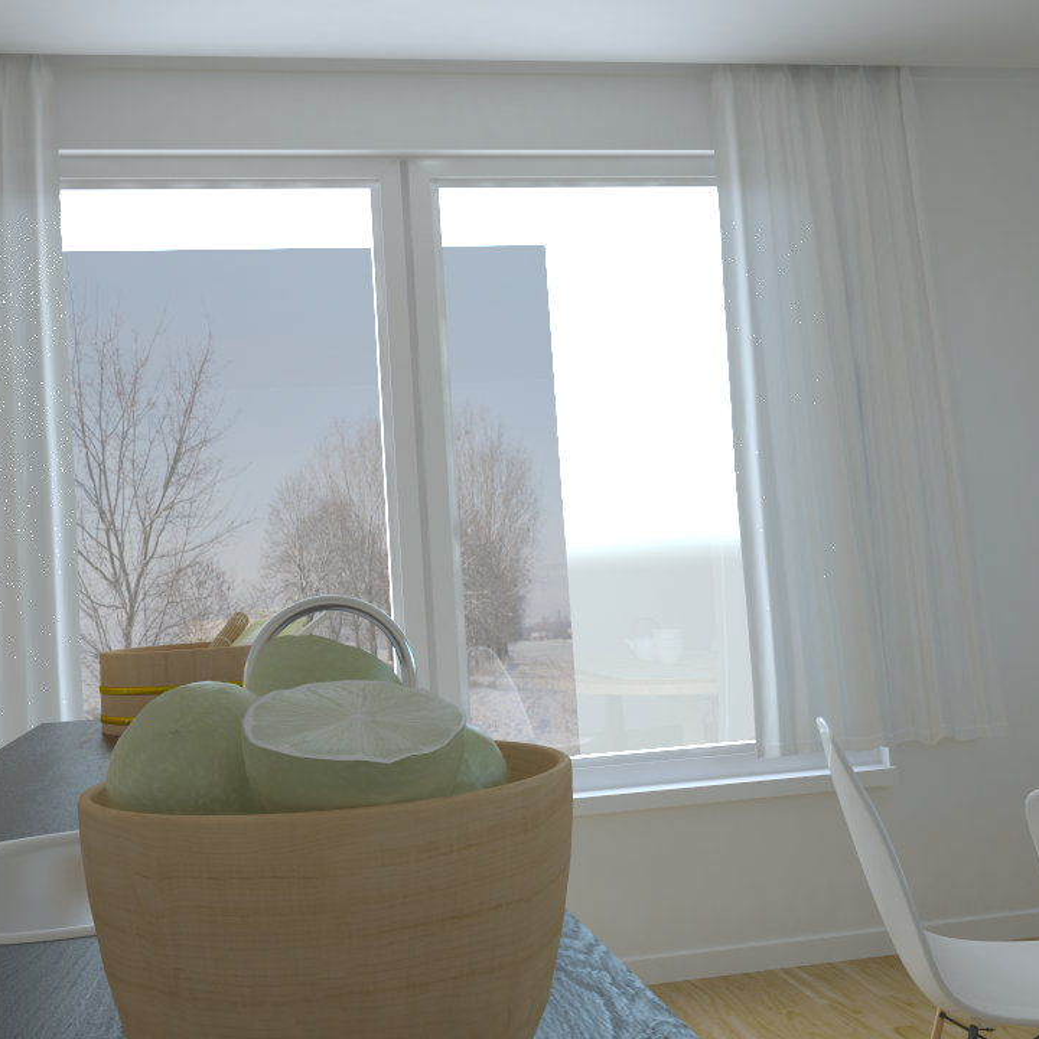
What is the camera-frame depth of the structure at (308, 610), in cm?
106.6
